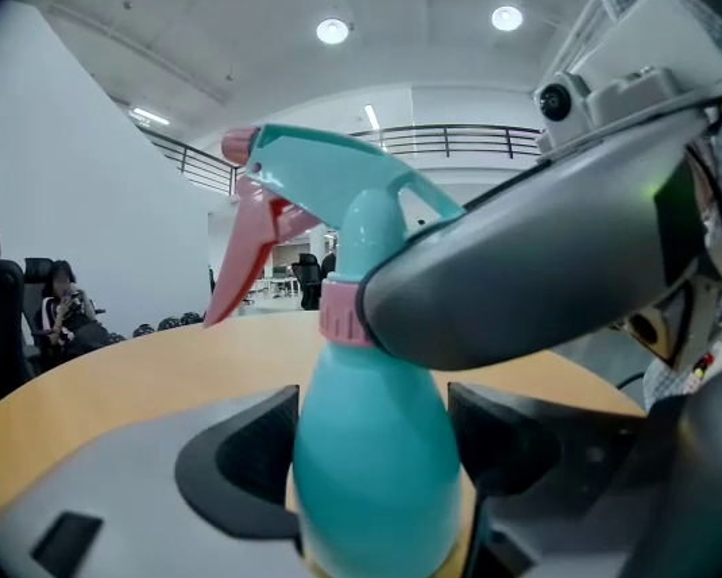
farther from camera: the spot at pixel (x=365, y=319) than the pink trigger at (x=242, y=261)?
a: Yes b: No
b

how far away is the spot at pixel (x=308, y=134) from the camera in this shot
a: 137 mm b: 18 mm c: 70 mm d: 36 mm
c

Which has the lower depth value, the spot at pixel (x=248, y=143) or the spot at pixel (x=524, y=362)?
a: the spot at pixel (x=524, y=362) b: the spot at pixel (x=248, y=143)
b

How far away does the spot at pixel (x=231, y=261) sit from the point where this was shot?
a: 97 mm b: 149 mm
a

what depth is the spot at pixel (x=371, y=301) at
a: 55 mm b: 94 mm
a

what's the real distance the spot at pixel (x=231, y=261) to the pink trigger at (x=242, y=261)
8 mm

